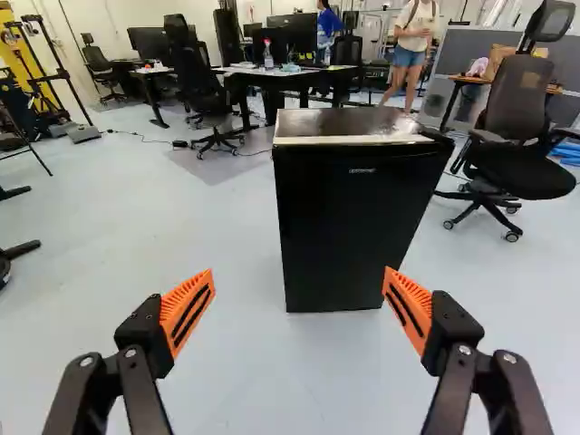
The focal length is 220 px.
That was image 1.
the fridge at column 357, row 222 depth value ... 0.68m
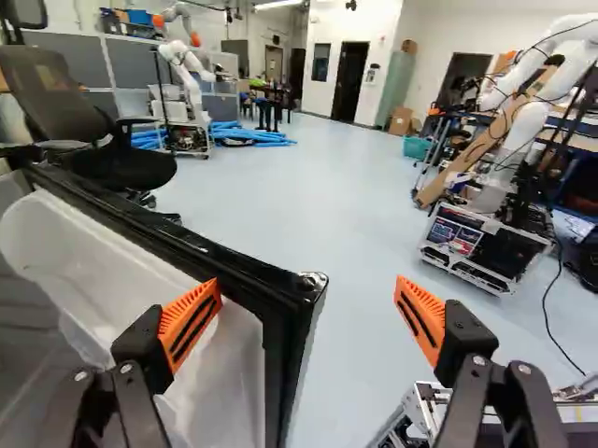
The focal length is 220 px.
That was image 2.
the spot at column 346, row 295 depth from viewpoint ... 1.20m
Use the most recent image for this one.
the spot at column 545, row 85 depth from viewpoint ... 1.06m
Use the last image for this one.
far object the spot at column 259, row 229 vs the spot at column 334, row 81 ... the spot at column 334, row 81
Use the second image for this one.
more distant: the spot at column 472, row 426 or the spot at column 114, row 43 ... the spot at column 114, row 43
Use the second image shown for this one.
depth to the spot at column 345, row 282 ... 1.29m
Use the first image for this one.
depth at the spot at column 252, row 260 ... 1.25m
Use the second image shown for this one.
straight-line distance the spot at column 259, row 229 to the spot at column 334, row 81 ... 7.03m
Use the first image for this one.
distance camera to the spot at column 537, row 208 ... 1.65m
